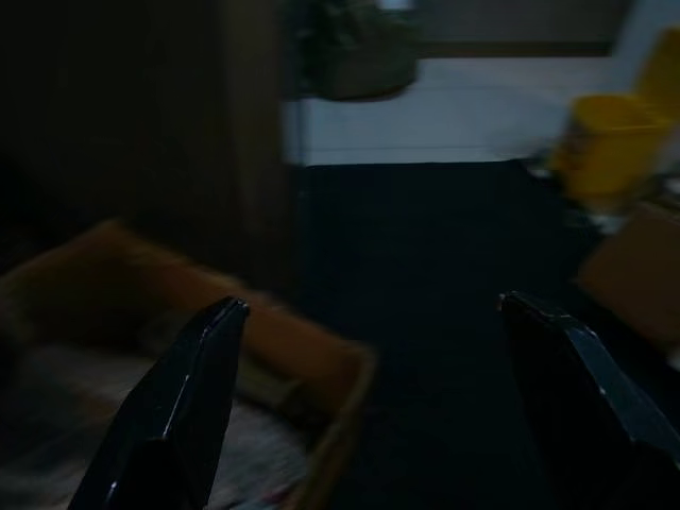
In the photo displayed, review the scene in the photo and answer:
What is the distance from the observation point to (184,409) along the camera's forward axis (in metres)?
0.07

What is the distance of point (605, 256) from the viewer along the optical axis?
37.64 inches

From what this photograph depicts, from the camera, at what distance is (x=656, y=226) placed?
89.3 cm

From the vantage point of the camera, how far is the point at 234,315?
10.4 cm

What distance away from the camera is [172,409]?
0.234ft

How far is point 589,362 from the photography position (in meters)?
0.08

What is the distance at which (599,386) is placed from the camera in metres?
0.07
